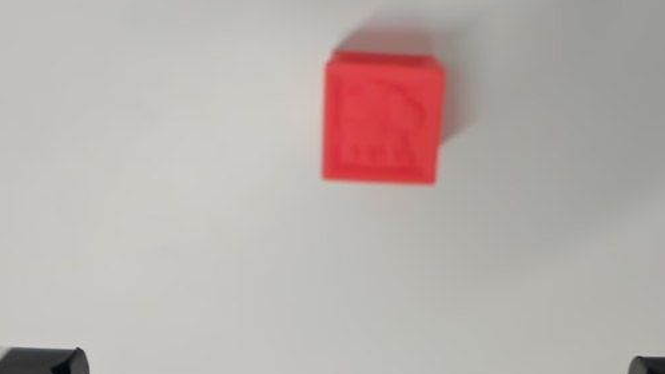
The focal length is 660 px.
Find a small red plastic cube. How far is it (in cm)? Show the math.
Location: (382, 96)
Edges: (326, 115), (441, 121)
Size in the image = sqrt((441 - 326)^2 + (121 - 115)^2) = 115 px
Real size ≈ 5.4 cm
Distance = focal length * real size / size in the image = 660 * 5.4 / 115 = 31.0 cm
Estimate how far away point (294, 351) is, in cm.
39.4
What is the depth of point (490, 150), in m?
0.360
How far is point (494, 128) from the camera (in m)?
0.357
